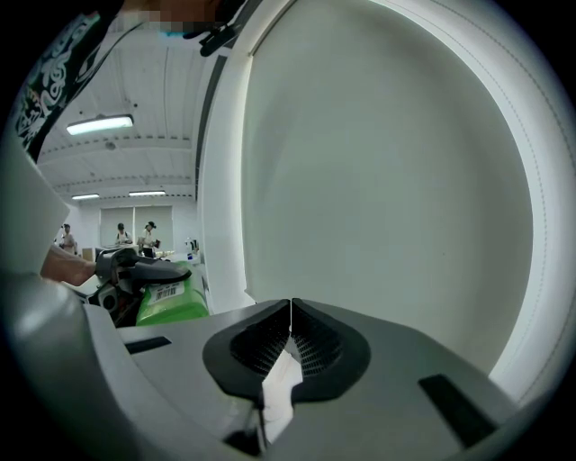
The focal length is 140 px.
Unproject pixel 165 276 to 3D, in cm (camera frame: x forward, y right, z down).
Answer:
(14.0, -16.4, 6.1)

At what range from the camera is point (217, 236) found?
595 millimetres

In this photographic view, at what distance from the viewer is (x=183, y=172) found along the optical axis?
11.295ft

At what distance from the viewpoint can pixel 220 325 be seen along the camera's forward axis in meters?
0.064

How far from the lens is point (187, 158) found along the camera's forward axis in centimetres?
278.3

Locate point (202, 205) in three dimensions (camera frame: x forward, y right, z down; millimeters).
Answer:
(571, -396, -118)

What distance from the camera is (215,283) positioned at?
0.590m

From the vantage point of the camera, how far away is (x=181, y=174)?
3500 millimetres

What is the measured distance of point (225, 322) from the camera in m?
0.067

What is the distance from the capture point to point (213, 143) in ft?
1.921

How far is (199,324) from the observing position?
0.203 feet
